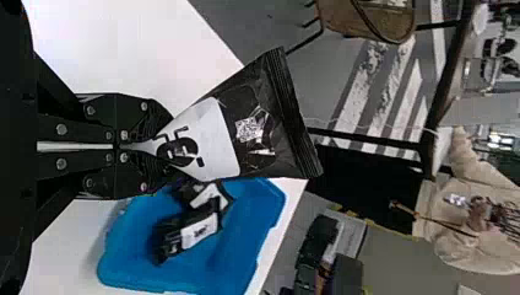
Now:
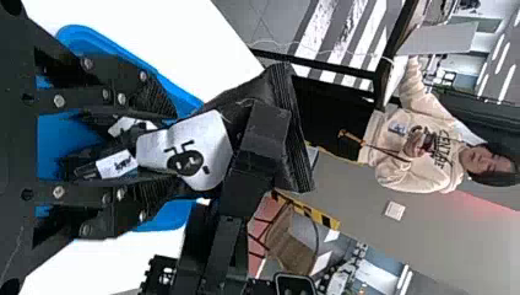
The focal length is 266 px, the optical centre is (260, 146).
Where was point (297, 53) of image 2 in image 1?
[336, 127]
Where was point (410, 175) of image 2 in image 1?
[479, 252]
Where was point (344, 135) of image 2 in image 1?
[395, 207]
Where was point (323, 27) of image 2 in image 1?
[360, 102]
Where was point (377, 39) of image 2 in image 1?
[415, 112]
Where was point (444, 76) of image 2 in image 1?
[500, 141]
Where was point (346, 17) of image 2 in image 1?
[382, 91]
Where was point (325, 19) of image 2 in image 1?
[362, 94]
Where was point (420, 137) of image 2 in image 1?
[484, 208]
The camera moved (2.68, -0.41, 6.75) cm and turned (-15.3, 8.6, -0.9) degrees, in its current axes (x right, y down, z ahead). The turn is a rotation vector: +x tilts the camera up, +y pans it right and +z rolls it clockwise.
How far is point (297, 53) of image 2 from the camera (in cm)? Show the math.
Match in image 1: (336, 127)
Lens distortion: small
Without the rotation = (336, 127) rotated by (15.3, -8.6, 0.9) degrees = (298, 55)
Shift in y = 55 - 53 = 2 px, too small to triangulate
Depth ≈ 235.7 cm
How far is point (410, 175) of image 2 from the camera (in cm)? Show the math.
Match in image 1: (479, 252)
Lens distortion: small
Without the rotation = (479, 252) rotated by (15.3, -8.6, 0.9) degrees = (407, 172)
Shift in x = 407 - 410 = -3 px, too small to triangulate
Depth ≈ 137.8 cm
